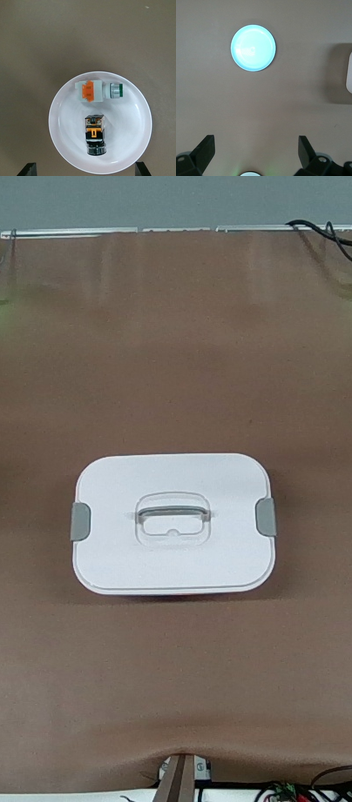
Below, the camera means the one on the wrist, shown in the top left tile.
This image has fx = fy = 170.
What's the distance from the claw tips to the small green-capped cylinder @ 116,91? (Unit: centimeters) Approximately 14.4 cm.
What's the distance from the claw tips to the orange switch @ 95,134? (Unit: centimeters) Approximately 11.5 cm.
